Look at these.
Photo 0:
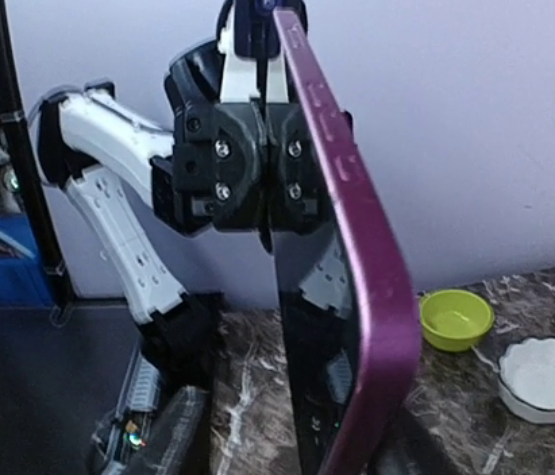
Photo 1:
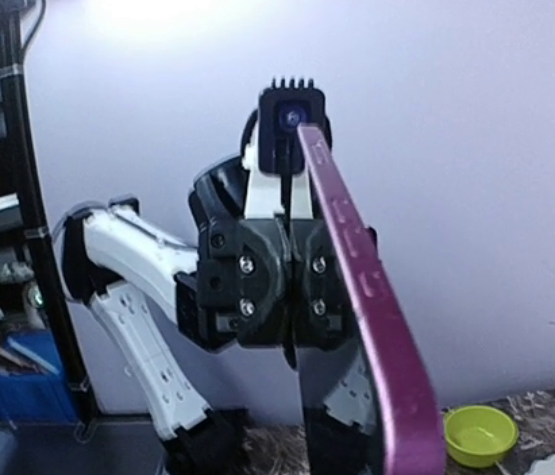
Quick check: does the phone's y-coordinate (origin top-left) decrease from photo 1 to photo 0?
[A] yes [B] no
[A] yes

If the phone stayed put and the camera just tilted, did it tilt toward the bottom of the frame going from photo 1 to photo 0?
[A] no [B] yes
[B] yes

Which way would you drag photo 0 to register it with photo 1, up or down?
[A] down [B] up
[A] down

